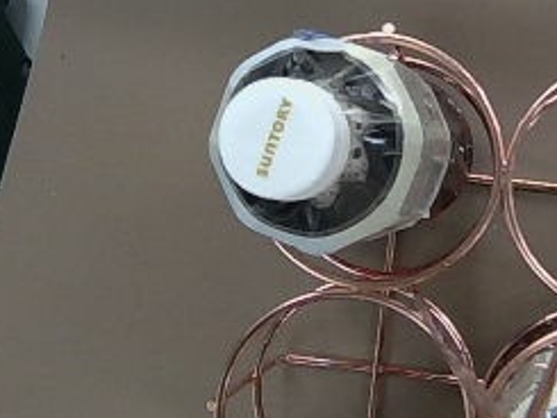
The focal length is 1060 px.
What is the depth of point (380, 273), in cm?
45.5
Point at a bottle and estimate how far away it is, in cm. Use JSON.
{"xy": [339, 146], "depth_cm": 25.5}
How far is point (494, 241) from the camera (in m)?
0.458
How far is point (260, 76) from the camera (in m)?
0.293
